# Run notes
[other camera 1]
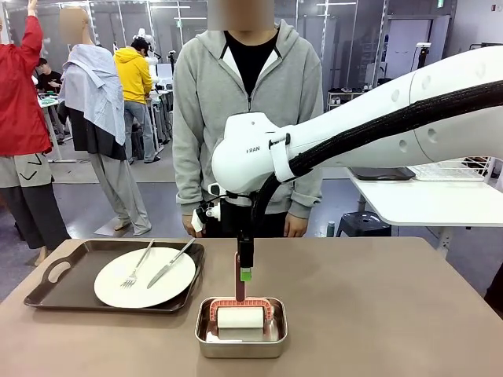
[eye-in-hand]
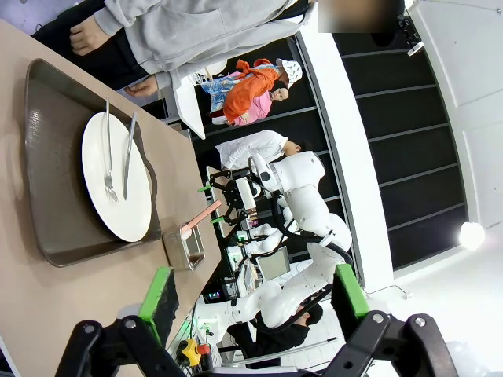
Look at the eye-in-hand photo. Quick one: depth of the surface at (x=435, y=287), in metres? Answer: As far as I can tell, the surface at (x=435, y=287) is 3.89 meters from the camera.
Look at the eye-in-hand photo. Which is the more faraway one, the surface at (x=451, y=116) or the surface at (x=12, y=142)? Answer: Looking at the surface at (x=451, y=116) and the surface at (x=12, y=142), the one further back is the surface at (x=451, y=116).
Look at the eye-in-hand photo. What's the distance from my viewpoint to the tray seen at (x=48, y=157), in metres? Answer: Along the camera's viewing axis, the tray seen at (x=48, y=157) is 0.33 meters out.
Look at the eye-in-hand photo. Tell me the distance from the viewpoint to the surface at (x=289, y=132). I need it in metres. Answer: The surface at (x=289, y=132) lies at roughly 4.68 meters from the camera.
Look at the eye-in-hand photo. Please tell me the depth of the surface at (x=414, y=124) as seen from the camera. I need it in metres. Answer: The camera sees the surface at (x=414, y=124) at a depth of 4.44 meters.
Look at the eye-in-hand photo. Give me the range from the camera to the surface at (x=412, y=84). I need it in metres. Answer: The estimated depth of the surface at (x=412, y=84) from the camera is 4.41 meters.
